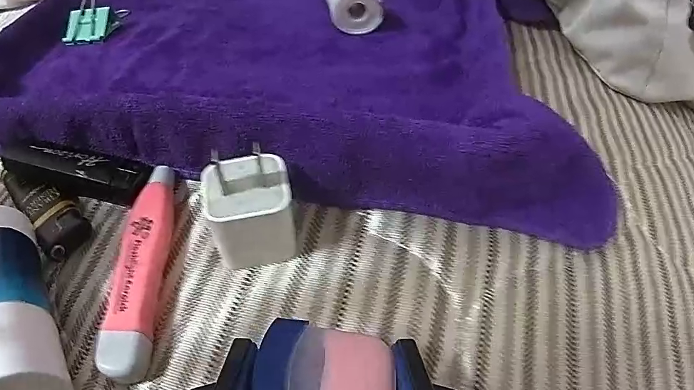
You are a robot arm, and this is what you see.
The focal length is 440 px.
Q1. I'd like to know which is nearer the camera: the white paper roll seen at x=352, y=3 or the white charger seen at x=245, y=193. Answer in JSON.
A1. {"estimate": "white charger"}

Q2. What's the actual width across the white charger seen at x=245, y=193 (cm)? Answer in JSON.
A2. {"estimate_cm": 2.7}

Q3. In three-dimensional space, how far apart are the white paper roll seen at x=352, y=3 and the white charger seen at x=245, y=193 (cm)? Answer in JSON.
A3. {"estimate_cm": 15.1}

